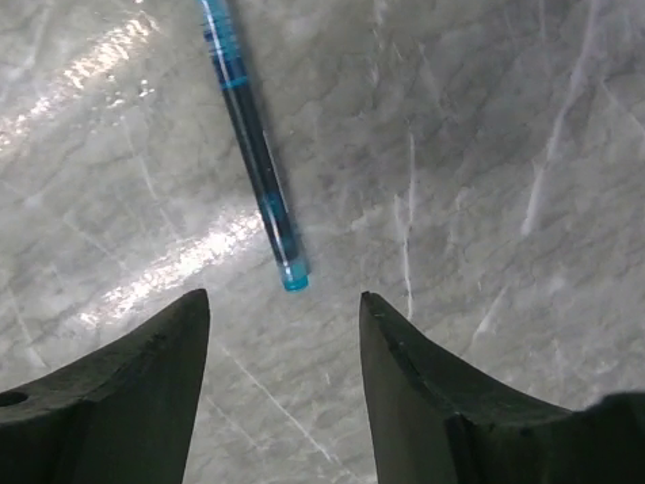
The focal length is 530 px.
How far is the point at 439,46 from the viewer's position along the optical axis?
0.554 ft

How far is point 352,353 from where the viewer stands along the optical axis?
0.715ft

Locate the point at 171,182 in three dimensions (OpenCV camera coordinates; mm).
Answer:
(-53, -21, 186)

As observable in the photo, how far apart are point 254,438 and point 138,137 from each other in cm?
14.0

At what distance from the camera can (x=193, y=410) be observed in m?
0.131

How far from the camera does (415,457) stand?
0.075 metres

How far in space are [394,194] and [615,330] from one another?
108mm

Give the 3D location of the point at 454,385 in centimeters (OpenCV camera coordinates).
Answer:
(2.1, 2.3, 8.4)

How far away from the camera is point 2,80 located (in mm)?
169

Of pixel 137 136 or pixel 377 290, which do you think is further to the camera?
pixel 377 290

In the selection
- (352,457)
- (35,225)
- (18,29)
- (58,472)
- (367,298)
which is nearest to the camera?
(58,472)

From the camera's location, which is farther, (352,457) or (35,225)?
(352,457)

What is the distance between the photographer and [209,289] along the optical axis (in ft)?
0.669

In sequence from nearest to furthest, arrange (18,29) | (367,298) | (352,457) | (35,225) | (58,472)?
(58,472), (367,298), (18,29), (35,225), (352,457)

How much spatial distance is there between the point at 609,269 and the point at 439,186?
0.075 m

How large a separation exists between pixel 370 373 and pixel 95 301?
12.9 cm

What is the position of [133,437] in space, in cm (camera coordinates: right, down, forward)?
(-3.1, 3.2, 8.5)

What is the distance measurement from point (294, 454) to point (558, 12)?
203mm

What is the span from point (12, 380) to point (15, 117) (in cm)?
11.5

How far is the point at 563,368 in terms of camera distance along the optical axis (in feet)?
0.733

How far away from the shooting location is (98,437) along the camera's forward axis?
0.070 metres

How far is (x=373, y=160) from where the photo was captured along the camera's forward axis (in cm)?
18.4

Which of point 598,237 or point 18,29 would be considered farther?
point 598,237
